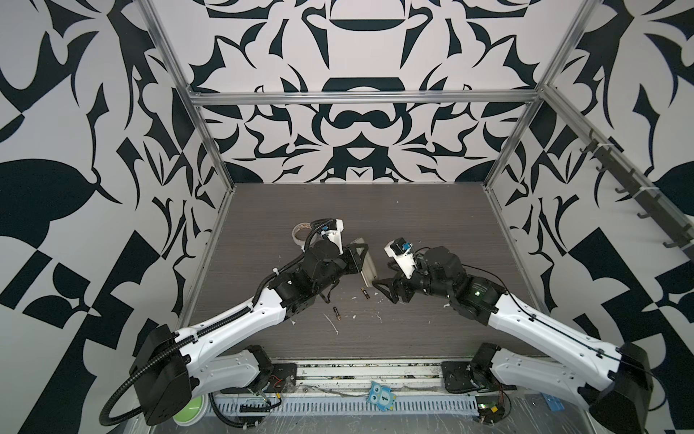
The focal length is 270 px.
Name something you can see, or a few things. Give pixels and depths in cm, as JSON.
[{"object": "grey battery cover", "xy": [307, 345], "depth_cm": 81.4}]
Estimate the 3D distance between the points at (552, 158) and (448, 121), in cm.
36.6
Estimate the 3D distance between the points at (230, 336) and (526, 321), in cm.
51.5
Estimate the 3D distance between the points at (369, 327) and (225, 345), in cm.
48.4
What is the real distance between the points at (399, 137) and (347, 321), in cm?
71.7
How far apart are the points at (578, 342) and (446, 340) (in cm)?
42.2
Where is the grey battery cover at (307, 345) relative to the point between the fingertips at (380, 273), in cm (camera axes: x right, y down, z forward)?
-20.7, 23.1, 7.5
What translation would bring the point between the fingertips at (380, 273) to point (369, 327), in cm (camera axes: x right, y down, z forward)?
-2.1, 19.1, 10.7
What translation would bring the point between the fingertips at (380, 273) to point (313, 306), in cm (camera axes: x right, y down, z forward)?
-16.0, 3.8, -15.1
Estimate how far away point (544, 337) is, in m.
0.47
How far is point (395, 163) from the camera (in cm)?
119.3
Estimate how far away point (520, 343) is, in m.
0.51
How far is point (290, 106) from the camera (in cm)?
98.6
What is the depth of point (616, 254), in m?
0.69
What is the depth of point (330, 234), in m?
0.68
